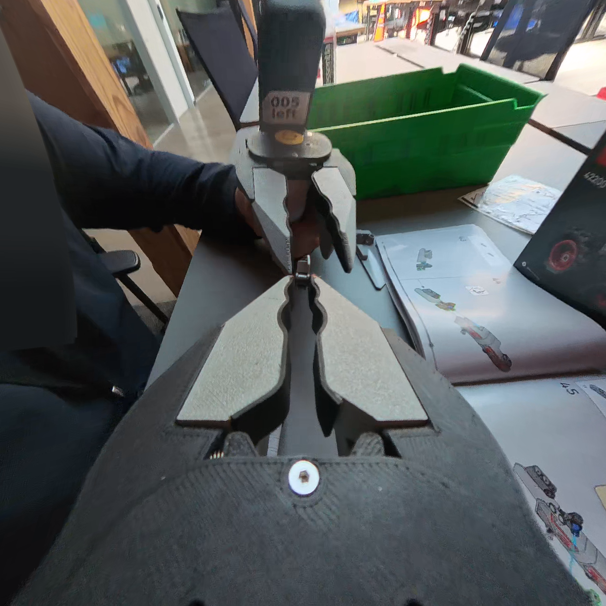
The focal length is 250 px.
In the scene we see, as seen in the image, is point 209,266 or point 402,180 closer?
point 209,266

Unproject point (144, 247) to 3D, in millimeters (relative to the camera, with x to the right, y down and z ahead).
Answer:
(-632, -222, 1012)

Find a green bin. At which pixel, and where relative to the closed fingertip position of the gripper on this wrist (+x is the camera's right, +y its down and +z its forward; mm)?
(410, 137), offset (129, -185, 153)

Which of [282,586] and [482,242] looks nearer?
[282,586]

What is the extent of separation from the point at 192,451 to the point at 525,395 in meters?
0.220

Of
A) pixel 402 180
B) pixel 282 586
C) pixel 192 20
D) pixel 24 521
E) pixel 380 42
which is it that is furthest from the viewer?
pixel 380 42

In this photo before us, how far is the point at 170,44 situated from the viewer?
379.9cm

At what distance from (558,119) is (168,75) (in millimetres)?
5082

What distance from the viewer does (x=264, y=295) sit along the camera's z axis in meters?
0.114

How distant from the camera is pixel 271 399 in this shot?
0.070 meters

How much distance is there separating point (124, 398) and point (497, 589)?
0.354 m

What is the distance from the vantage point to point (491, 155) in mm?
330

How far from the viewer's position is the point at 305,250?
0.256m

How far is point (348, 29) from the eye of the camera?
209.7 centimetres

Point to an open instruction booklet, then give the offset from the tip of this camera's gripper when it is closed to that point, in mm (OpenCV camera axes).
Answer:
(475, 295), offset (156, 7, 76)

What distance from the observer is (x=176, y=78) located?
4.014 metres

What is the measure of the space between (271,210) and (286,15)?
0.117 m

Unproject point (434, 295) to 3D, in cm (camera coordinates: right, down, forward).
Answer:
(12.0, -0.6, 23.2)

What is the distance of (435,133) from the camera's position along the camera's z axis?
303 mm

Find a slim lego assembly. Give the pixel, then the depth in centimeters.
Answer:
(302, 269), 14.8 centimeters
